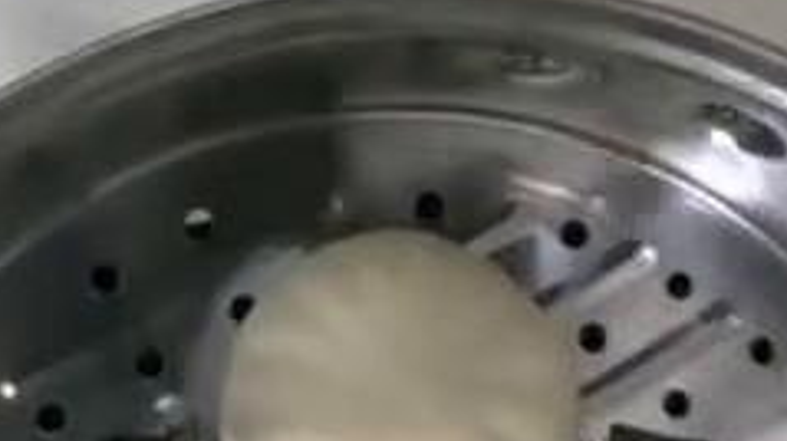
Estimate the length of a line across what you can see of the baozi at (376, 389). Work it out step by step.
True size ≈ 7.3 cm
Edges: (222, 389), (577, 389)
Size in the image = 577 − 222 = 355 px
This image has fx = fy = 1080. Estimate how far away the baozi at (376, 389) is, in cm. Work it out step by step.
Depth = focal length × true size / size in the image = 1080 × 7.3 / 355 = 22.2 cm
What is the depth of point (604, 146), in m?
0.25
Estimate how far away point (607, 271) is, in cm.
25.5
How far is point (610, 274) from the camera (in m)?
0.26
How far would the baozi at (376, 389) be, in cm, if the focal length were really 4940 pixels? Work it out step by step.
Depth = focal length × true size / size in the image = 4940 × 7.3 / 355 = 101.6 cm
